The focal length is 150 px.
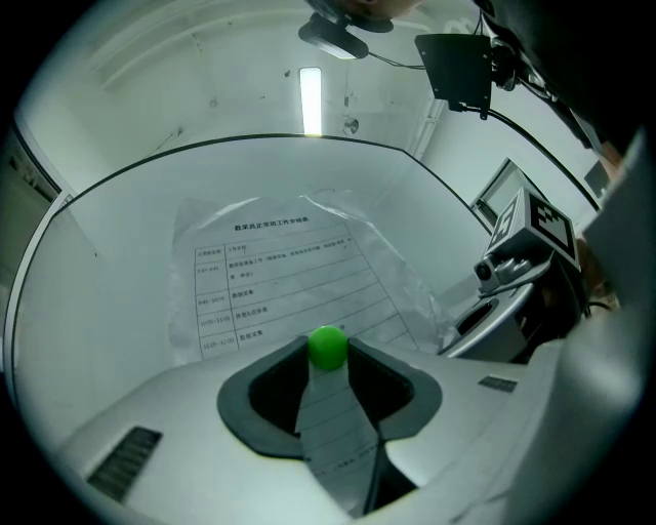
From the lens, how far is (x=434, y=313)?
0.15 meters

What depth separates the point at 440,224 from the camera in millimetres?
244

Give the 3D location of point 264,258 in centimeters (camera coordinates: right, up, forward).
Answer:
(-5.7, 0.3, 13.5)

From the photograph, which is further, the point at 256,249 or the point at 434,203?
the point at 434,203

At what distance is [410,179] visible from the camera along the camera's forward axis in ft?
1.02

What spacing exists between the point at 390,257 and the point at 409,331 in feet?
0.27

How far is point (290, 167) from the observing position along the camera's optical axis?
22.0cm

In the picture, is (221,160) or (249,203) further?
(221,160)

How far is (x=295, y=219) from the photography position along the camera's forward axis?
16.5 centimetres

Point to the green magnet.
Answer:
[329, 346]

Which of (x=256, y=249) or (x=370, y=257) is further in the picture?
(x=370, y=257)

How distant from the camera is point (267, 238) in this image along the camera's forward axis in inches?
5.74

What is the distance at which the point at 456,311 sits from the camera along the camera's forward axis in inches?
6.14

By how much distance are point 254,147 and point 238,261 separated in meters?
0.26

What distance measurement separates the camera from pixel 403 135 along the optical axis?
6.110 feet

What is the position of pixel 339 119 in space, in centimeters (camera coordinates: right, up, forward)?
(13.1, 160.2, 136.1)

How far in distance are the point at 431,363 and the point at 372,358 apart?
0.03m

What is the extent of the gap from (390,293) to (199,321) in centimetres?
17.0
